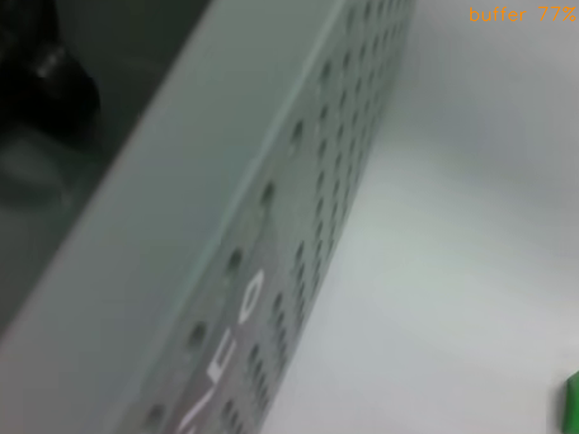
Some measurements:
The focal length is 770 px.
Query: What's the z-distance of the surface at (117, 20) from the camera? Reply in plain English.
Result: The scene depth at the surface at (117, 20) is 257 mm.
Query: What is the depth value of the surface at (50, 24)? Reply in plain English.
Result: Along the camera's viewing axis, the surface at (50, 24) is 230 mm out.
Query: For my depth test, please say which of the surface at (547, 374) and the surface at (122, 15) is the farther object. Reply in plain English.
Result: Out of the surface at (547, 374) and the surface at (122, 15), the one further from the camera is the surface at (122, 15).
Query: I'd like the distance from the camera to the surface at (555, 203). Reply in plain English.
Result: The scene depth at the surface at (555, 203) is 231 mm.
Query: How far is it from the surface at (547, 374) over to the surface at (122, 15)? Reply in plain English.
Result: The distance of the surface at (547, 374) from the surface at (122, 15) is about 173 mm.
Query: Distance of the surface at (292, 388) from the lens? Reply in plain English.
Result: The distance from the camera to the surface at (292, 388) comes out to 208 mm.
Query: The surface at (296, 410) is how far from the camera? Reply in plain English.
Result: Relative to the camera, the surface at (296, 410) sits at a depth of 206 mm.
